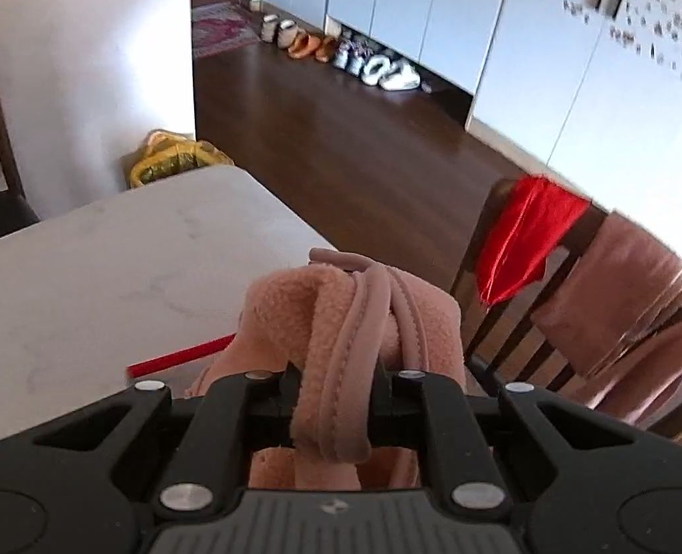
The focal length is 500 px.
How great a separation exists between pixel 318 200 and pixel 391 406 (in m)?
1.687

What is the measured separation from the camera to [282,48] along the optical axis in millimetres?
2578

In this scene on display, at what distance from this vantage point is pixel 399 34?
7.213ft

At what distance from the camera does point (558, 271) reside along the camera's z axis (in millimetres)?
674

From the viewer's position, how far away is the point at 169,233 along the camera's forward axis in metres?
0.532

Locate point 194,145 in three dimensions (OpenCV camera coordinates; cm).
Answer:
(-41.2, -36.4, 132.5)

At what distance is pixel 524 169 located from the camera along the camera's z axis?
2037 millimetres

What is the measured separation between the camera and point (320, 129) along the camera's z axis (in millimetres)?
2064

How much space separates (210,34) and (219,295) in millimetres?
2601

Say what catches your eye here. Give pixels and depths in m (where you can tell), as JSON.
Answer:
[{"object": "yellow bag", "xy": [176, 162]}, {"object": "box", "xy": [179, 358], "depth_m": 0.319}, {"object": "white table", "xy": [6, 321], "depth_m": 0.423}]

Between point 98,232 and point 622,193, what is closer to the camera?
point 98,232

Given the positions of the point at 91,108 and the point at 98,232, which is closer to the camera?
the point at 98,232

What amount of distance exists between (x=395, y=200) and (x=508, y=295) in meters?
1.136

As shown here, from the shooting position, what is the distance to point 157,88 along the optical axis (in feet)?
4.053

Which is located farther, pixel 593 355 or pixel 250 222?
pixel 593 355

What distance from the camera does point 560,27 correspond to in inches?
62.09

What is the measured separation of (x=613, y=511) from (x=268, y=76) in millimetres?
2529

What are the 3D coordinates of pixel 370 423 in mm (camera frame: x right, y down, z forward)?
(6, 29, 96)
